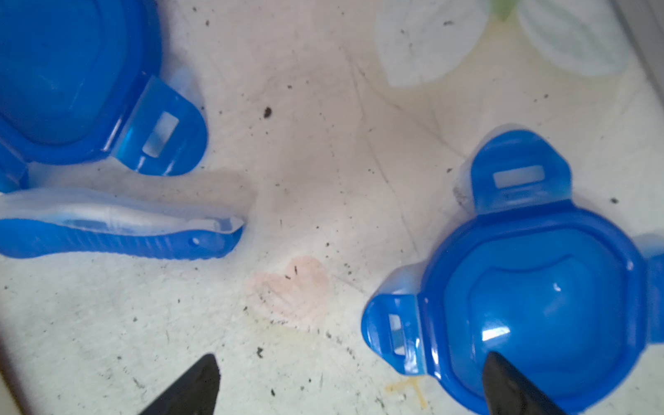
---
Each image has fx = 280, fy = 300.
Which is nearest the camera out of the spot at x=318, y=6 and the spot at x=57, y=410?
spot at x=318, y=6

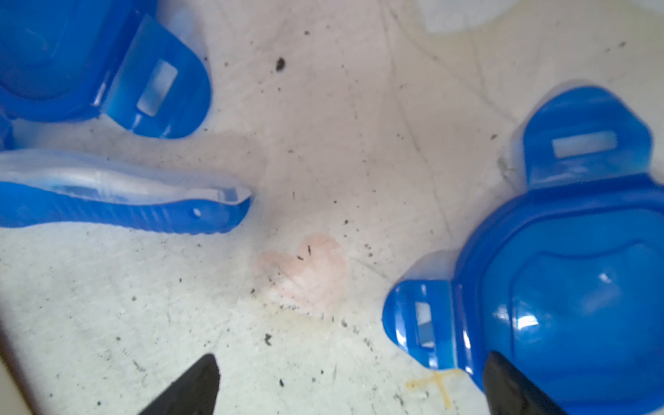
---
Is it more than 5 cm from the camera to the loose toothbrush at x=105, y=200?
yep

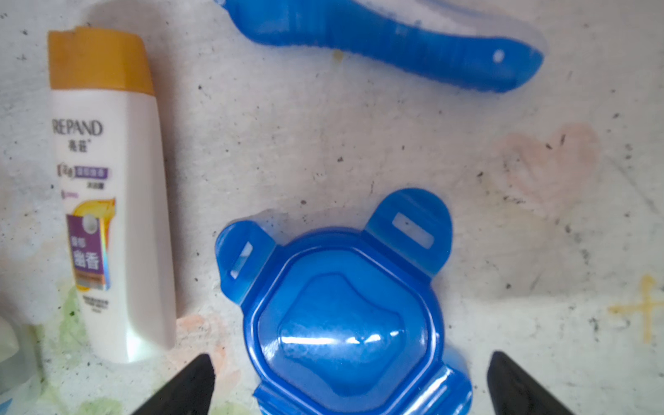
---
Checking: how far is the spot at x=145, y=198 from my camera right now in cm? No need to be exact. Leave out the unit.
11

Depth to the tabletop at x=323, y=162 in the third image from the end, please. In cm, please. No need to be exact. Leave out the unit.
11

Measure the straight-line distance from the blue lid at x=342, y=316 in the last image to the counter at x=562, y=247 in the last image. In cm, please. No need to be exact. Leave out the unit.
9

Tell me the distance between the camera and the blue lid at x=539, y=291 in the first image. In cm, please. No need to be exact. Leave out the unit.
10

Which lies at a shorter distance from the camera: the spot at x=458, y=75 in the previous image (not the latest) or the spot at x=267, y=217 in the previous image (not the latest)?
spot at x=458, y=75 in the previous image (not the latest)

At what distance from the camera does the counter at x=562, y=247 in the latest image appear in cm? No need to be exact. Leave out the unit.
10

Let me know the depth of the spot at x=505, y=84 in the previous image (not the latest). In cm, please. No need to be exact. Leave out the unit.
8

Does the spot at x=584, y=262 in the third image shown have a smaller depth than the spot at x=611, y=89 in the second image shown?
nope

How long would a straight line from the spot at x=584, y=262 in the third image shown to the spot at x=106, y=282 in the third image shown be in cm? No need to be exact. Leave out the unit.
19

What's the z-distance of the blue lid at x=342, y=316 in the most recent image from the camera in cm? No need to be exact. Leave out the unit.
12

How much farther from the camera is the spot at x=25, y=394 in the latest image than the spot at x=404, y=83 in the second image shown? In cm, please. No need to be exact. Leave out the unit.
9

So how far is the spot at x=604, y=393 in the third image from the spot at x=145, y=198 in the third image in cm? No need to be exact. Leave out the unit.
20

